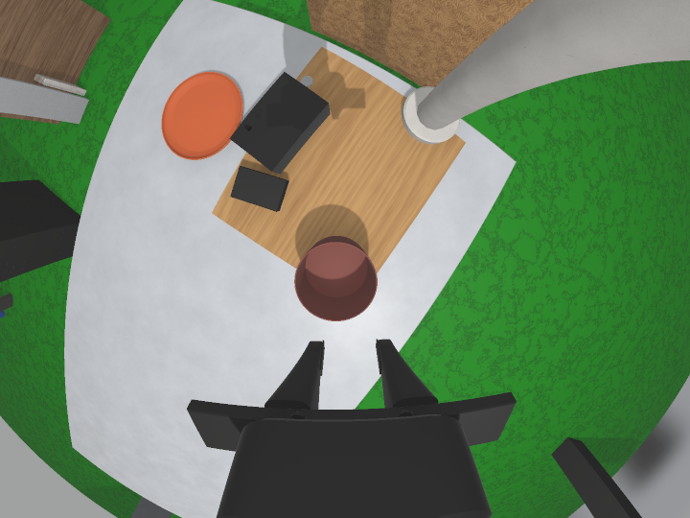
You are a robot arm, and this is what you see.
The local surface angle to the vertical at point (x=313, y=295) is 4 deg.
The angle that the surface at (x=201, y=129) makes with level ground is 0 deg.
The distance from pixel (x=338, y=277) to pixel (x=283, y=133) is 22.8 cm.
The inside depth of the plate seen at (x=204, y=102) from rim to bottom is 1.1 cm.
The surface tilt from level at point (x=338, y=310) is 87 deg.
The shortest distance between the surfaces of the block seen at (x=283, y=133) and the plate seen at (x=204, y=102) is 1.5 cm.
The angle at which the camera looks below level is 77 deg.
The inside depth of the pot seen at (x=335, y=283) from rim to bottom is 7.7 cm.
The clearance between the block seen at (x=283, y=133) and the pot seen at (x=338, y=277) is 11.4 cm.
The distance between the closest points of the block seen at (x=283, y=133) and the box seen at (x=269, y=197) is 0.6 cm.
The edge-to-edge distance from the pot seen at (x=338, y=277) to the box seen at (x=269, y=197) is 7.2 cm.
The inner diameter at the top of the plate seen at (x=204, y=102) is 14.4 cm.
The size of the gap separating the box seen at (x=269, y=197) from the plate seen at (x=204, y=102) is 4.2 cm.
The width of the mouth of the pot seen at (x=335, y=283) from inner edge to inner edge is 10.4 cm.
